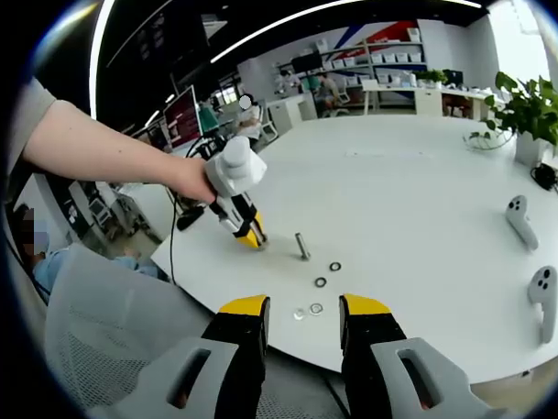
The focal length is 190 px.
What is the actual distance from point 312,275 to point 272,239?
13.0cm

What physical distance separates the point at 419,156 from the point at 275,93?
5.529 meters

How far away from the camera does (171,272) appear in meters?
0.422

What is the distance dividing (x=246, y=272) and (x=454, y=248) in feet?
1.252

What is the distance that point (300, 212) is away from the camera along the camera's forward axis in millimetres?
448

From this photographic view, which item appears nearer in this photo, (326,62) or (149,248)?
(149,248)

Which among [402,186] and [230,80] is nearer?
[402,186]

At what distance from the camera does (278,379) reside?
0.183 metres

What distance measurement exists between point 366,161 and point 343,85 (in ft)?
17.474

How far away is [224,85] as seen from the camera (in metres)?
4.876

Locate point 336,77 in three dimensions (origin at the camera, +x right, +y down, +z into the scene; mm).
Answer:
(1536, -3752, 4400)

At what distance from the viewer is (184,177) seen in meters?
0.264

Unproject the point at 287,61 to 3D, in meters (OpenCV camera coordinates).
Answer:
(0.129, -4.224, 4.395)

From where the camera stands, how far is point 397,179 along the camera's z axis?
0.420m

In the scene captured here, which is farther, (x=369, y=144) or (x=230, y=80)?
(x=230, y=80)

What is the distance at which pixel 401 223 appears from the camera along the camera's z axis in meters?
0.314

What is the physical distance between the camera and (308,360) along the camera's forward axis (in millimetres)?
192
